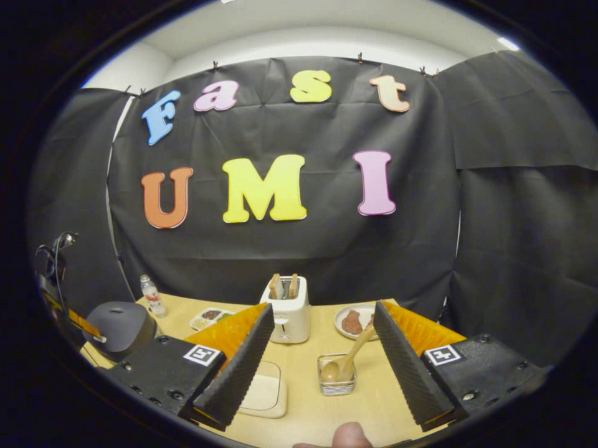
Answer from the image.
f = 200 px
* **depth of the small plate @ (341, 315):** 601 millimeters.
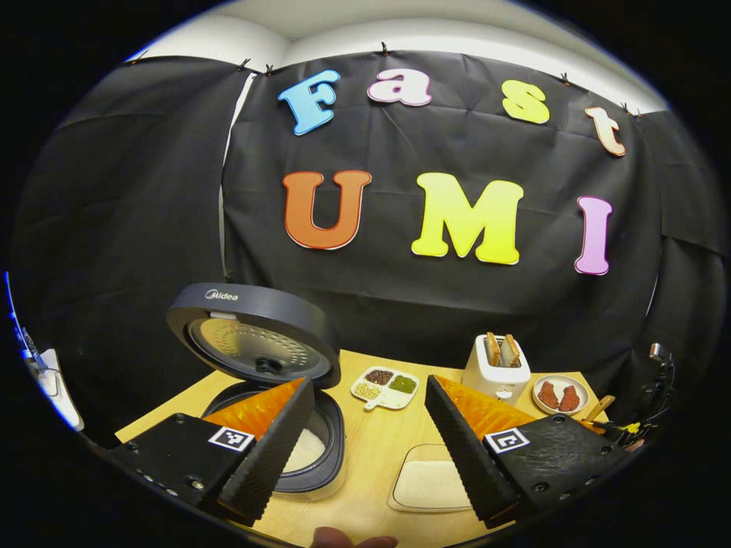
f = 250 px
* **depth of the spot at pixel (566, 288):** 570 millimeters.
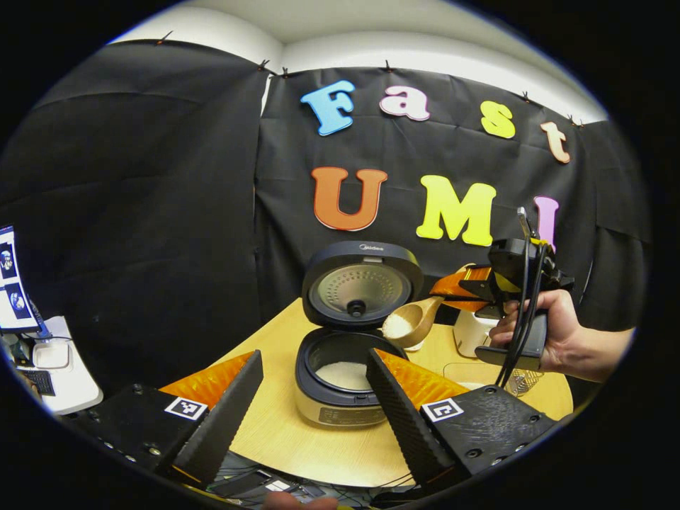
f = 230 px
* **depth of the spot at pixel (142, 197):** 473 millimeters.
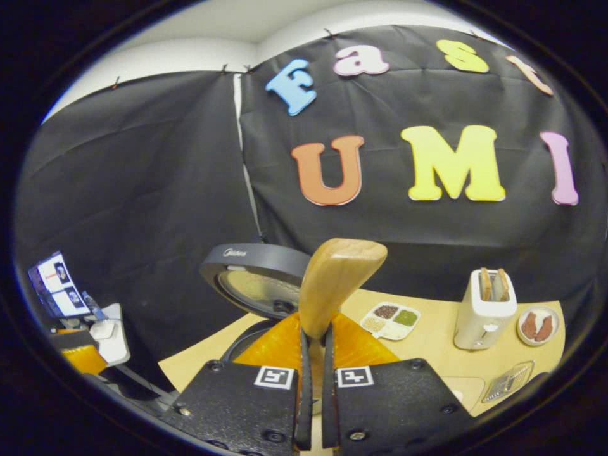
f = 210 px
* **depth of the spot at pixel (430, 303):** 548 millimeters.
